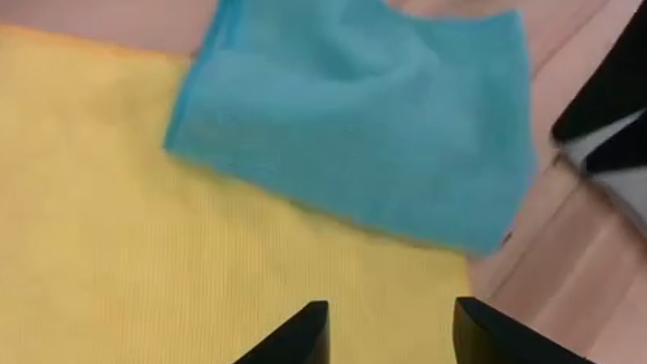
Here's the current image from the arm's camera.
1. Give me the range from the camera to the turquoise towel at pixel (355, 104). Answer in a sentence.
The estimated depth of the turquoise towel at pixel (355, 104) from the camera is 258 millimetres.
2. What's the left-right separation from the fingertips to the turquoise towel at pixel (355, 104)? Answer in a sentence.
The left/right displacement of the turquoise towel at pixel (355, 104) relative to the tool tip is 5 millimetres left.
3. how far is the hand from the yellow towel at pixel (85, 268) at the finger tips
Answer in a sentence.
Measured from the fingertips, the yellow towel at pixel (85, 268) is 192 millimetres away.
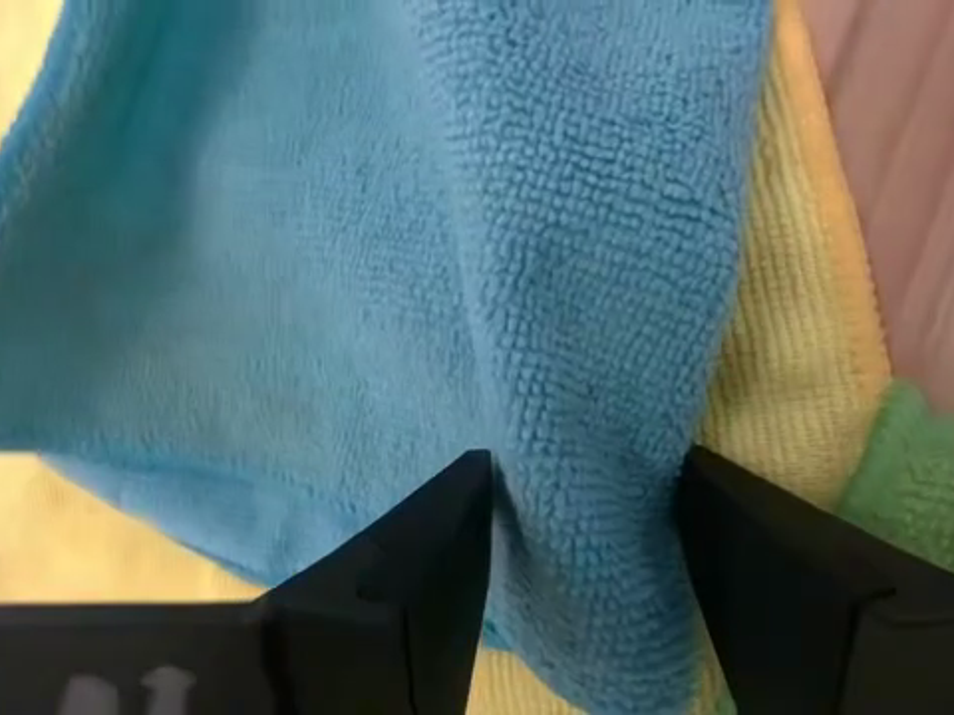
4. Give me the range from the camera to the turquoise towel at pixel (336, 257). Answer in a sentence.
The estimated depth of the turquoise towel at pixel (336, 257) from the camera is 139 millimetres.
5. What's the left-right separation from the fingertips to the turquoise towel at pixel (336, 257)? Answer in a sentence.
The left/right displacement of the turquoise towel at pixel (336, 257) relative to the tool tip is 50 millimetres left.
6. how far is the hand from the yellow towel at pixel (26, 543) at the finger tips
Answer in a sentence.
Measured from the fingertips, the yellow towel at pixel (26, 543) is 192 millimetres away.
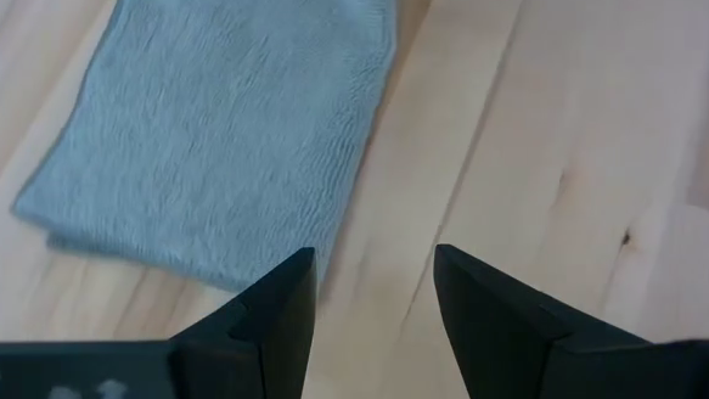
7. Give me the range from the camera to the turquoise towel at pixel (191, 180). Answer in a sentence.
The estimated depth of the turquoise towel at pixel (191, 180) from the camera is 195 millimetres.
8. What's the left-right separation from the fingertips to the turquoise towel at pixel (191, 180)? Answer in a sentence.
The left/right displacement of the turquoise towel at pixel (191, 180) relative to the tool tip is 82 millimetres left.
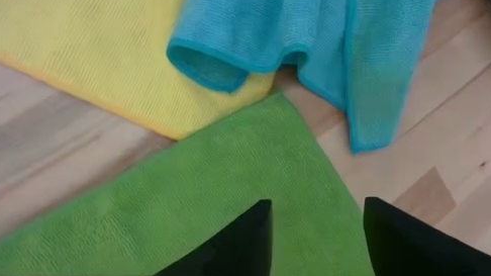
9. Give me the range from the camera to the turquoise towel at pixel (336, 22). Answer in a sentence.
The estimated depth of the turquoise towel at pixel (336, 22) from the camera is 249 millimetres.
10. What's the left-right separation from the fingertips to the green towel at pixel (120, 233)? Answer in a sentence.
The left/right displacement of the green towel at pixel (120, 233) relative to the tool tip is 126 millimetres left.
